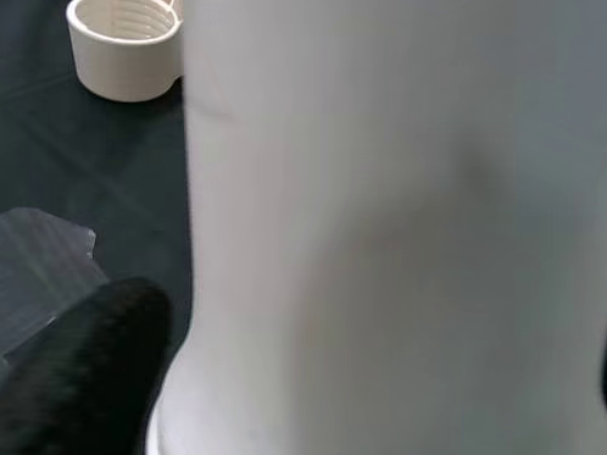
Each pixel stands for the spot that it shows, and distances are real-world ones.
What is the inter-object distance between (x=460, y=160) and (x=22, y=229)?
0.18 meters

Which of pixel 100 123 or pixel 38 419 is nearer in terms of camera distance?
pixel 38 419

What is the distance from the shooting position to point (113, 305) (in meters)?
0.08

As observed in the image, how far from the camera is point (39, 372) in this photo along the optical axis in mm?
62

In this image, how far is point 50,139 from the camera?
22.5 centimetres

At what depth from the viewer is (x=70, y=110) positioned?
24.2cm

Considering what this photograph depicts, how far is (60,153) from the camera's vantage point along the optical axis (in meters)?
0.22

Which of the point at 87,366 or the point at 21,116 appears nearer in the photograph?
the point at 87,366

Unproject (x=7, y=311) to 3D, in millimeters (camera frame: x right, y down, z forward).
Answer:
(-102, 29, 166)

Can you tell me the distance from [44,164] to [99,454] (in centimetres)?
18.4

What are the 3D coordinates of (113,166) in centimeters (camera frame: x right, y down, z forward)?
(-8.5, -2.7, 22.3)

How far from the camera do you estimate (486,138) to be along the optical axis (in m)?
0.07

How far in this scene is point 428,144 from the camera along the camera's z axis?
64 mm

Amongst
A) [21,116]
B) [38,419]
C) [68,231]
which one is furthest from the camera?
[21,116]

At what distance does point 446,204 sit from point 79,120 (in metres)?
0.22

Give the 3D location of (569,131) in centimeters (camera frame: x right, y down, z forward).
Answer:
(3.8, -1.4, 7.2)

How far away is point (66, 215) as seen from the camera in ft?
0.65

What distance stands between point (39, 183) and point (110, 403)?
17.0 cm

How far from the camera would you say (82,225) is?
197 mm

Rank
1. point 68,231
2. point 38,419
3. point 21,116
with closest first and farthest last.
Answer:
1. point 38,419
2. point 68,231
3. point 21,116

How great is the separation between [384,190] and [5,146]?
0.21 metres

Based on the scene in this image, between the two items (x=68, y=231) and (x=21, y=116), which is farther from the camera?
(x=21, y=116)
